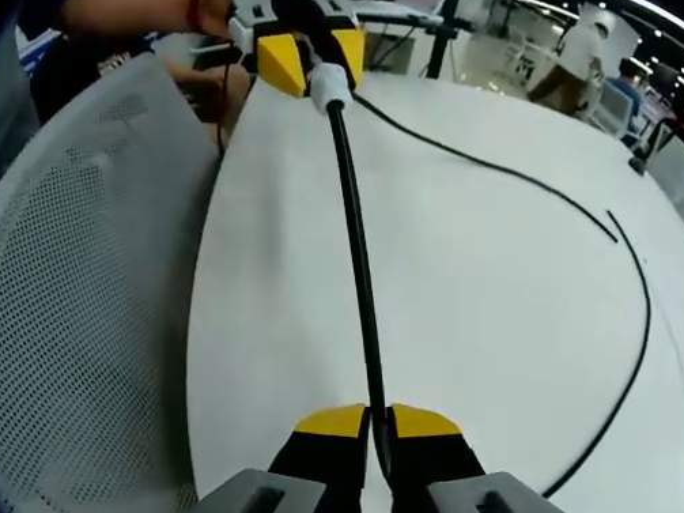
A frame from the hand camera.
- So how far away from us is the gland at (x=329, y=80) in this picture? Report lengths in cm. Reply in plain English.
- The gland at (x=329, y=80) is at a depth of 12.5 cm.
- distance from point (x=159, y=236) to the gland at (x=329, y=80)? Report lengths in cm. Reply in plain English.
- As the crow flies, point (x=159, y=236) to the gland at (x=329, y=80) is 19.2 cm.
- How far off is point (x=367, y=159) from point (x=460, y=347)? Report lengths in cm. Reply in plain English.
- The actual distance between point (x=460, y=347) and point (x=367, y=159) is close to 22.4 cm.
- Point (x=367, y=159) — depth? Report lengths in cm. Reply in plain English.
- Point (x=367, y=159) sits 31.6 cm from the camera.
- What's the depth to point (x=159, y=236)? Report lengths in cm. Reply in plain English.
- In camera coordinates, point (x=159, y=236) has a depth of 21.8 cm.
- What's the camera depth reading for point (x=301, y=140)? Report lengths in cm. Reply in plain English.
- From the lens, point (x=301, y=140) is about 33.3 cm away.
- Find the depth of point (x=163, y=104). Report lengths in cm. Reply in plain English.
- The distance between the lens and point (x=163, y=104) is 22.8 cm.
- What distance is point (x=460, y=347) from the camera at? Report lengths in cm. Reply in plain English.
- From the viewpoint of this photo, point (x=460, y=347) is 19.3 cm away.
